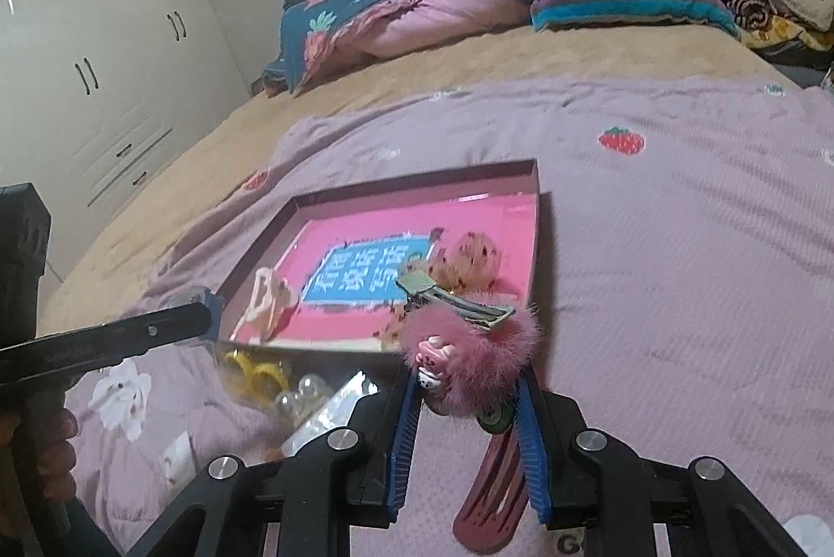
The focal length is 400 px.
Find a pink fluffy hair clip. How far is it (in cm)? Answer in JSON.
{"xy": [467, 367], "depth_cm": 10.0}
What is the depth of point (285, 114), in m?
1.085
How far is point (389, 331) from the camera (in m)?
0.285
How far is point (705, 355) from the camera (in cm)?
21.6
